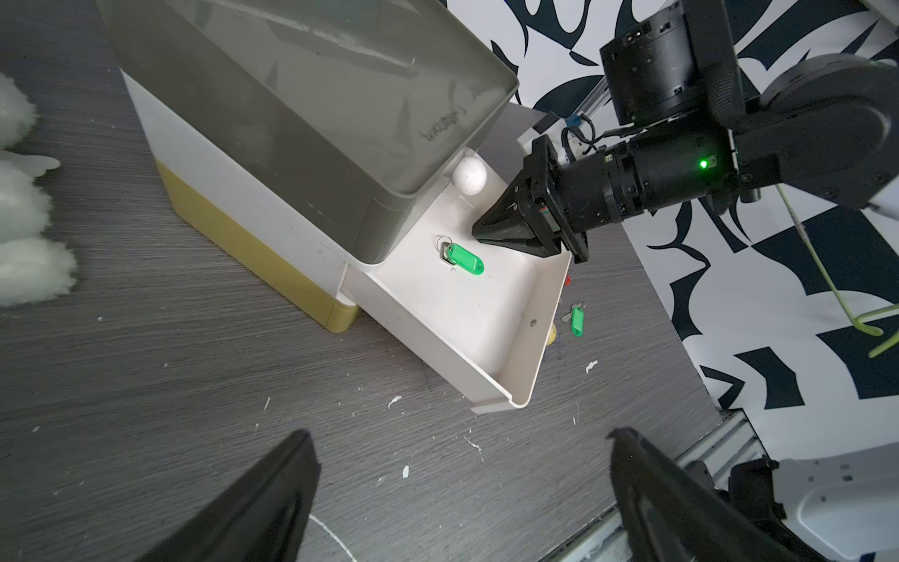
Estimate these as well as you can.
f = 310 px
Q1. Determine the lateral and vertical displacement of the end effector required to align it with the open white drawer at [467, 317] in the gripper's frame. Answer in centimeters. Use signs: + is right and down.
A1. [0.9, 9.4]

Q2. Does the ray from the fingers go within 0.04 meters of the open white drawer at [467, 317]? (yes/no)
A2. No.

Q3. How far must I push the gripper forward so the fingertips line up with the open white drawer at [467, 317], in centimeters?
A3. 20.1

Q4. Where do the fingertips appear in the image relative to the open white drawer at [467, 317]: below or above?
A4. Below.

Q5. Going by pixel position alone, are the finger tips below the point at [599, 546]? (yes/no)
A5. No.

